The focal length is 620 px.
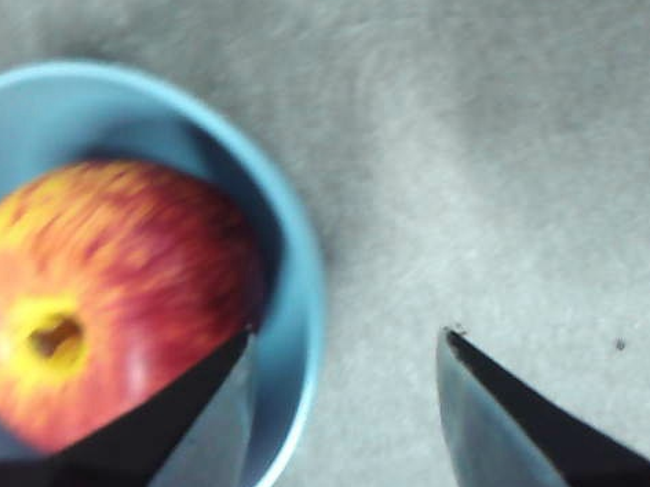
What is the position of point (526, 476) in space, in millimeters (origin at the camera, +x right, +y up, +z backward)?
(28, -32, -86)

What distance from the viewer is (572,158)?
177 millimetres

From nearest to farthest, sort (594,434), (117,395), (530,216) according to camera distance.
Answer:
(594,434) → (117,395) → (530,216)

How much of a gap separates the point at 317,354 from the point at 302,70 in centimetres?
9.1

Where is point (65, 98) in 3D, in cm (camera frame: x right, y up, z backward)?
(-6.6, 3.7, -16.2)

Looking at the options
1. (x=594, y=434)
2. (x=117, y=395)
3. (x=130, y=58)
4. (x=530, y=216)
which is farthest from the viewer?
(x=130, y=58)

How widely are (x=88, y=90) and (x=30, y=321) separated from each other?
5.8 cm

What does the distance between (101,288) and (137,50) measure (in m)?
0.095

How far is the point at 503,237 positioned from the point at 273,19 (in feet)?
0.318

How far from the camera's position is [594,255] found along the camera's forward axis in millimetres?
180

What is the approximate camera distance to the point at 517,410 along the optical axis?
9.4 cm

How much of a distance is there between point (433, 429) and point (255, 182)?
0.323 ft

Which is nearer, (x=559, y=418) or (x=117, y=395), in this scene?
(x=559, y=418)

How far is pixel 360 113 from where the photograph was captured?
0.189 m

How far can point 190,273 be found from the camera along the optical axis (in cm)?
14.7

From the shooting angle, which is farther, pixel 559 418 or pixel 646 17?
pixel 646 17

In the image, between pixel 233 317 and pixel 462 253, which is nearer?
pixel 233 317

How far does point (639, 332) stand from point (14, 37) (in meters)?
0.221

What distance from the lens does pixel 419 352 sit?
0.650ft

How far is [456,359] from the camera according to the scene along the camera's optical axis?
0.372 feet

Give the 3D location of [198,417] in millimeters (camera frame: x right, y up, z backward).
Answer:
(-18, -25, -93)

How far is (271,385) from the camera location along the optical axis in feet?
0.567

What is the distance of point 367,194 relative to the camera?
193 millimetres
